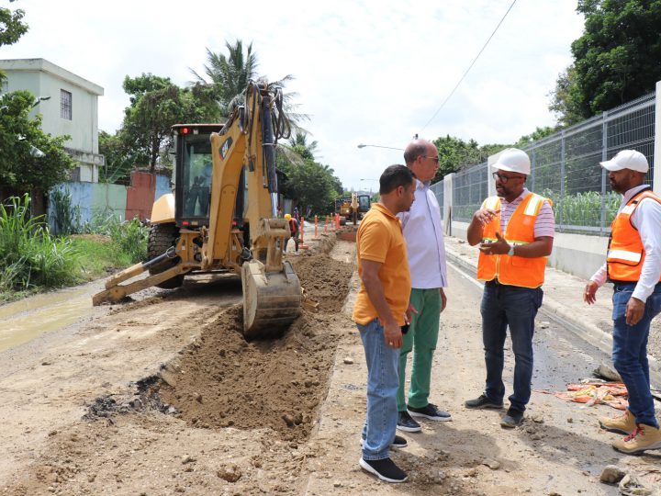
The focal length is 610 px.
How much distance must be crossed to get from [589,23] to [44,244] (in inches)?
864

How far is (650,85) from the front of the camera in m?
23.2

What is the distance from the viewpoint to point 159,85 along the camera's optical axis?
112 ft

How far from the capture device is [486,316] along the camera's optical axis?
15.1ft

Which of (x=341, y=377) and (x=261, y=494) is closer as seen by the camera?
(x=261, y=494)

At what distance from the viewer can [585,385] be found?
18.2ft

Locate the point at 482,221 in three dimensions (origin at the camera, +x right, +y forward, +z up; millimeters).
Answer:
(1106, 4417, 190)

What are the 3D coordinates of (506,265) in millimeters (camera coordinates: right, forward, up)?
(1258, 4341, -128)

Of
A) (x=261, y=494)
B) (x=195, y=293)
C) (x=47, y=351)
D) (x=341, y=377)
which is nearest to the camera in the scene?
(x=261, y=494)

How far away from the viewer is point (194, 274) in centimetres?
1120

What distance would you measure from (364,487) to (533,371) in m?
3.31

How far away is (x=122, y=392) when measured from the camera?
516cm

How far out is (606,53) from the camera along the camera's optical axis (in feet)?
77.2

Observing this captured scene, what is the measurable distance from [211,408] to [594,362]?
4082 millimetres

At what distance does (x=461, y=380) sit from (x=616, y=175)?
7.91 ft

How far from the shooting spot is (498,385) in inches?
185

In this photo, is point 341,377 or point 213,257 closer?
point 341,377

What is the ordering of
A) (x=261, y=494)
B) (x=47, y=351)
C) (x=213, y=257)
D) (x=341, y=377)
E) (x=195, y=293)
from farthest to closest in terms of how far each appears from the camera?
(x=195, y=293) > (x=213, y=257) > (x=47, y=351) > (x=341, y=377) > (x=261, y=494)

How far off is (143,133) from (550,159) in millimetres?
22411

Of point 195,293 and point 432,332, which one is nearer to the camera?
point 432,332

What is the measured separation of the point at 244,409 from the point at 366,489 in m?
1.93

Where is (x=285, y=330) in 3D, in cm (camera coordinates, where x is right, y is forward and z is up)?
(-54, 741, -100)

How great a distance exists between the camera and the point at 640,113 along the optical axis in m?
10.5
